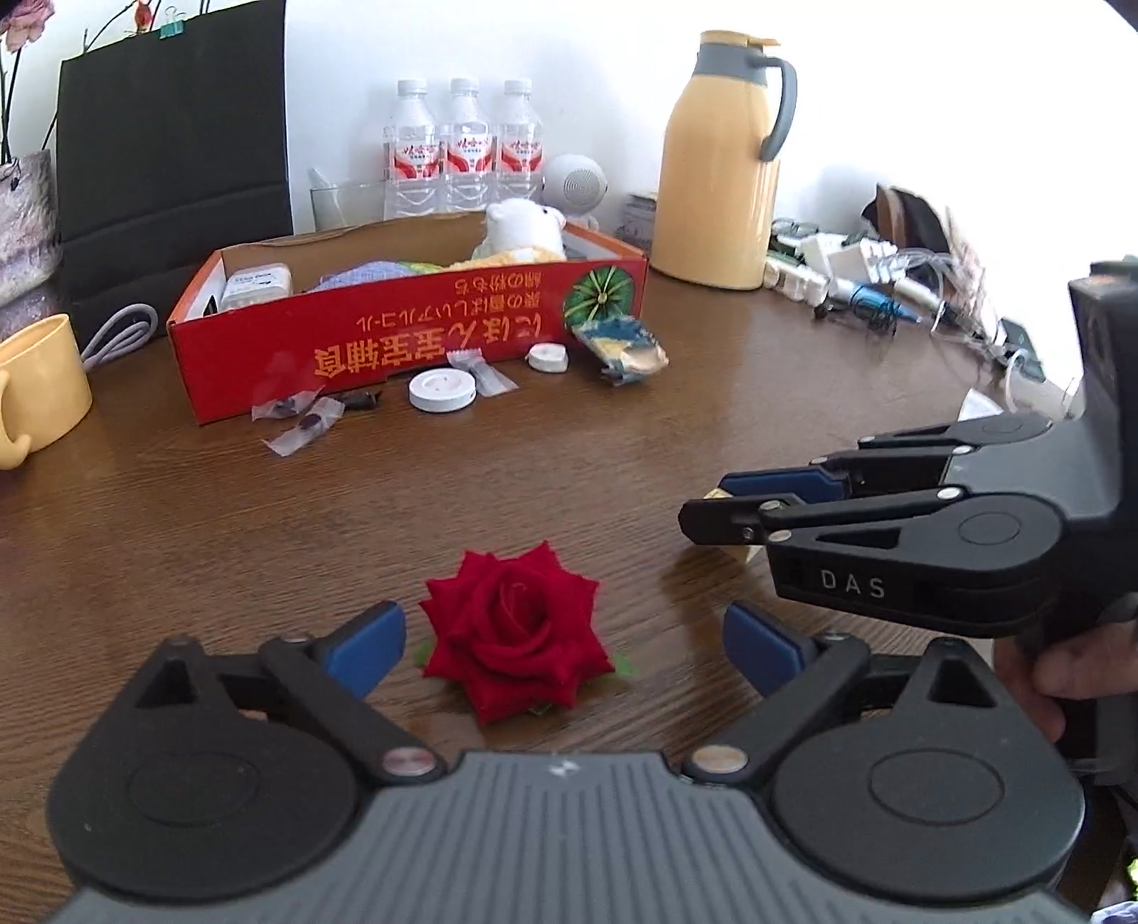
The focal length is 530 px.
object width the white cap located at [436, 389]: 4.1 cm.
depth of the white cap located at [436, 389]: 30.9 cm.
the box located at [333, 341] distance to camera: 29.6 cm.
